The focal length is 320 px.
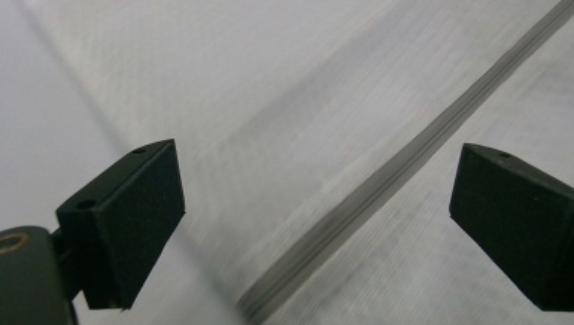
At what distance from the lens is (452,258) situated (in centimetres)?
12.9

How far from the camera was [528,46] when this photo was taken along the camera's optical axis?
18.5cm

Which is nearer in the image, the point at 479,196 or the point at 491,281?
the point at 479,196

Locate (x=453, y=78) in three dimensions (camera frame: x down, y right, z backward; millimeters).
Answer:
(-46, 92, -175)

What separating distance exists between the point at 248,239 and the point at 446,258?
8.3 centimetres

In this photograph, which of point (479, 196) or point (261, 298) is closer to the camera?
point (479, 196)

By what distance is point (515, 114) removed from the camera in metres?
0.163

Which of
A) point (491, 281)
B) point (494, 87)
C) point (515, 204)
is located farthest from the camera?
point (494, 87)

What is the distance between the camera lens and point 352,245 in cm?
13.5

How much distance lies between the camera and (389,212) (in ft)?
0.464

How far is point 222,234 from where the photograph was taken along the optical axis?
0.462ft

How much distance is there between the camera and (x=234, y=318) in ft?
0.411

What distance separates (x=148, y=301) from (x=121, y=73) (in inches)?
4.93

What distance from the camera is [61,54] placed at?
193 millimetres

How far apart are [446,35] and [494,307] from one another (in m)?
0.150

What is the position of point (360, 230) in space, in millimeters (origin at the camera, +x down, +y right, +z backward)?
(29, 31, -138)

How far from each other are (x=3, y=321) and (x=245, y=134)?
12.3cm

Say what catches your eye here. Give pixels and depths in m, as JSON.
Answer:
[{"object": "zipper", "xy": [395, 172], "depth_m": 0.150}]
